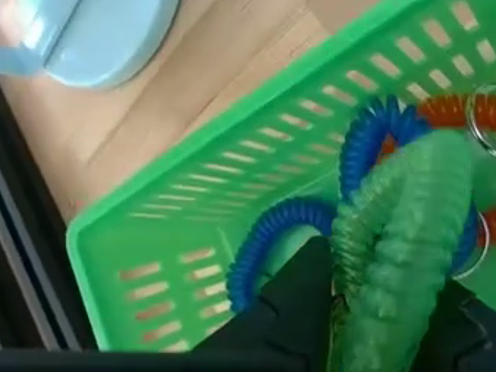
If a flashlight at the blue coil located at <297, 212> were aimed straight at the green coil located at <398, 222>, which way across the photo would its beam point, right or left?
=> right
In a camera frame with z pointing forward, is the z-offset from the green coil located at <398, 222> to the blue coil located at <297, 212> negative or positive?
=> positive
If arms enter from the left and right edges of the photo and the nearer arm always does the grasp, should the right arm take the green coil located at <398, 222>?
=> yes
